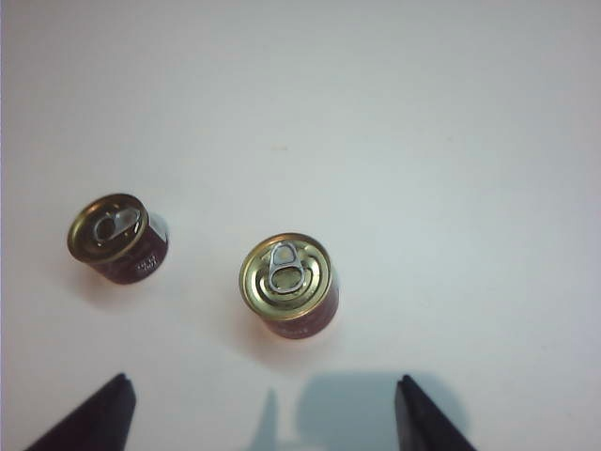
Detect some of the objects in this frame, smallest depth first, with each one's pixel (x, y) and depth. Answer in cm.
1. small metal can: [288, 280], 24.3 cm
2. small metal can: [116, 236], 28.3 cm

